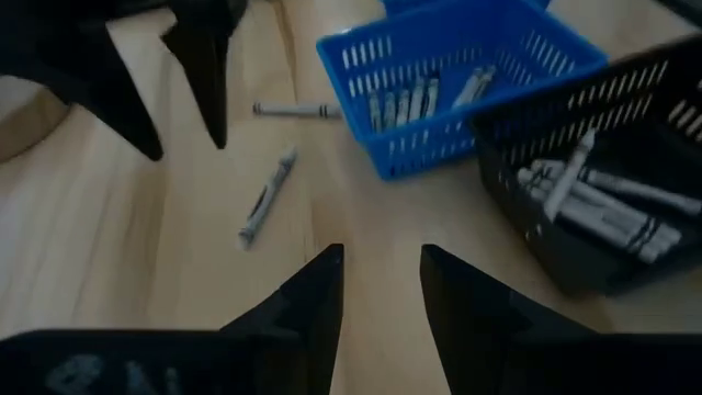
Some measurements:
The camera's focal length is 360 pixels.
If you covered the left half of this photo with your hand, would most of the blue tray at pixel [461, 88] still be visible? yes
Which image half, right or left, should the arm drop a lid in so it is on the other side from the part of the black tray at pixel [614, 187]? left
